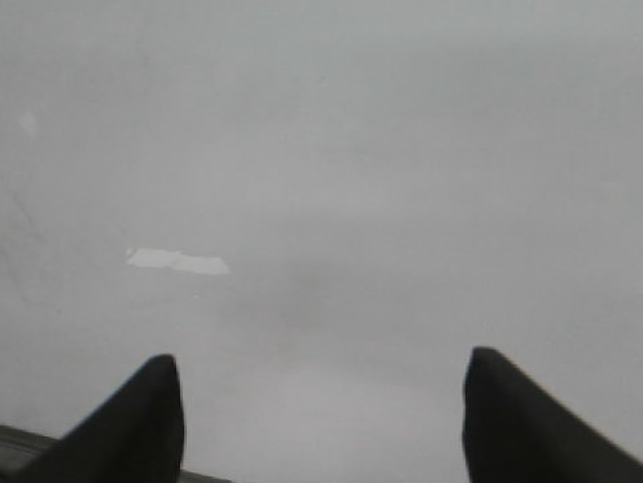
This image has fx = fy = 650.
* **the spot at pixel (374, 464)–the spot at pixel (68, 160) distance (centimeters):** 17.6
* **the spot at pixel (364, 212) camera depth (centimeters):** 23.4
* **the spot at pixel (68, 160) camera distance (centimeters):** 28.0
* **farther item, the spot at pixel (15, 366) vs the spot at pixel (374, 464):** spot at pixel (15, 366)
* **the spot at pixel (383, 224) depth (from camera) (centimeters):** 23.2
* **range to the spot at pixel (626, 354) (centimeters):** 20.7
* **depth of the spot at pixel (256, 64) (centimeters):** 24.4
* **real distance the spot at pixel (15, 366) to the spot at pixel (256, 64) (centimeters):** 17.5
